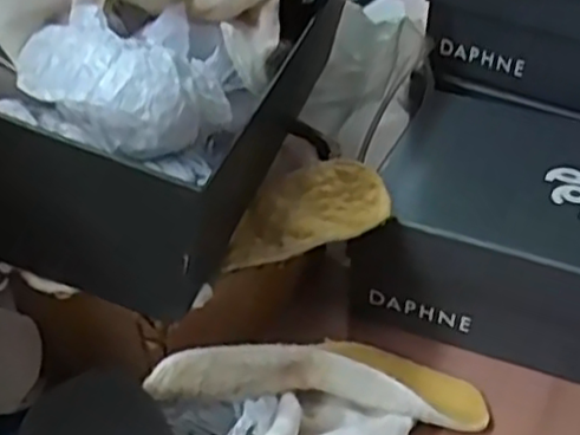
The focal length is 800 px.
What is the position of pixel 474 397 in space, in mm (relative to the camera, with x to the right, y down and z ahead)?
(119, 117, 500)

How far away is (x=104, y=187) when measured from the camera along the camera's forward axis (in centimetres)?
36.5

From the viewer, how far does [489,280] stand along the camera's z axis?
0.488 meters

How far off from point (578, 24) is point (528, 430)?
0.295 meters

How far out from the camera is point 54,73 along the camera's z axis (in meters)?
0.353

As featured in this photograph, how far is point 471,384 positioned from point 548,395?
0.053 metres

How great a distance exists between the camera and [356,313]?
1.828 ft

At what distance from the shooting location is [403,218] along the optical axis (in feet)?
1.639

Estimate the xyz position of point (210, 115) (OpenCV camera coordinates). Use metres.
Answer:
(-0.034, -0.044, 0.363)

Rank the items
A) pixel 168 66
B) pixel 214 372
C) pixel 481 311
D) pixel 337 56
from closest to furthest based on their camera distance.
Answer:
pixel 168 66
pixel 214 372
pixel 481 311
pixel 337 56

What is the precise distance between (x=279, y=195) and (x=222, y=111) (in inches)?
5.15

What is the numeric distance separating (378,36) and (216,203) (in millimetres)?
262

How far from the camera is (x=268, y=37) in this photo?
428mm

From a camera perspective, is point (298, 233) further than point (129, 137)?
Yes

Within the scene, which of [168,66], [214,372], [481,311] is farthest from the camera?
[481,311]

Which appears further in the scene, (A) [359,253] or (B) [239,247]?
(A) [359,253]

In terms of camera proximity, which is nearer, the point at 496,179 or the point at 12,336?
the point at 12,336

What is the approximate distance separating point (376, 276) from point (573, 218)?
0.443 ft

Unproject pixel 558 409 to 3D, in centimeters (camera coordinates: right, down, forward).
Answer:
(17.5, 12.5, 49.9)

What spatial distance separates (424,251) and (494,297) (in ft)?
0.175

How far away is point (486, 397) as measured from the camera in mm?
499

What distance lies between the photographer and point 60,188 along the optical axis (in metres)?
0.372

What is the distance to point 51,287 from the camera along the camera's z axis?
0.414m
